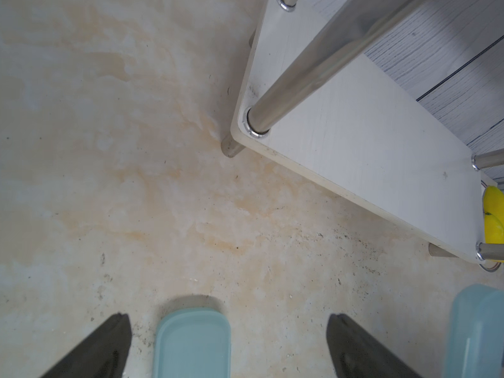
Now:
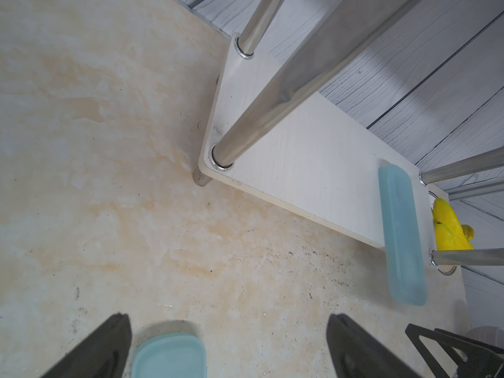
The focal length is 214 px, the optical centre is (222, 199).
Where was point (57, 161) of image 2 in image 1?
[82, 121]
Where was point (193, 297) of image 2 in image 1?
[218, 273]
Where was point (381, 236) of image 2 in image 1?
[423, 222]
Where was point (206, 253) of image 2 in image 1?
[233, 228]
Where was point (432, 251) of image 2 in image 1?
[479, 243]
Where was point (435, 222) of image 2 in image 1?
[485, 213]
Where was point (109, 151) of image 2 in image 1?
[135, 114]
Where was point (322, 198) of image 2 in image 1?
[364, 176]
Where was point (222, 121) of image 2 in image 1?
[258, 82]
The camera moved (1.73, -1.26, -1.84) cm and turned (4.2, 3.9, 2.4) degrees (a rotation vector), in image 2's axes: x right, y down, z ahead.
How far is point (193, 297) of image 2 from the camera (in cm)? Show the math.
In image 1: (218, 273)
Lens distortion: small, but non-square pixels can throw off triangulation
Estimated depth ~ 24.7 cm
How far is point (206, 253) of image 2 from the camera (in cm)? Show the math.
In image 1: (233, 228)
Lens distortion: small
Without the rotation = (233, 228) rotated by (-4.2, -3.9, -2.4) degrees = (220, 244)
Shift in x = 220 - 206 = 14 px
Pixels from centre = 220 - 222 = -2 px
Depth = (focal length * move right - pixels from centre * move ahead) / shift = (214 * 1.73 - (-2) * (-1.84)) / 14 = (370.22 - 3.68) / 14 = 366.54 / 14 = 26.2 cm
